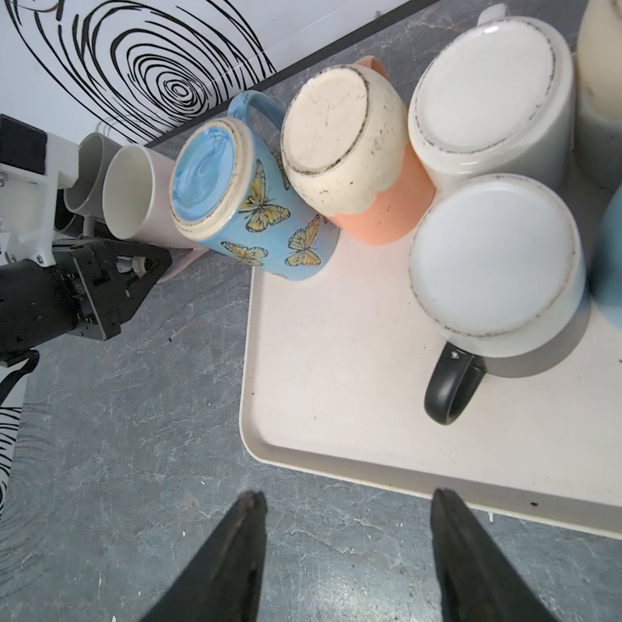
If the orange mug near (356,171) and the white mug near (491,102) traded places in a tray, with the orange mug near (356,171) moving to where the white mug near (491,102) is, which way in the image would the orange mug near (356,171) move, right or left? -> right
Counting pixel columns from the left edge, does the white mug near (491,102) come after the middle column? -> yes
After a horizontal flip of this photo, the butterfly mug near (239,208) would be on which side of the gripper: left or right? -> right
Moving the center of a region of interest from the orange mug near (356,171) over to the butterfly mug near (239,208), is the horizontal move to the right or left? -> left
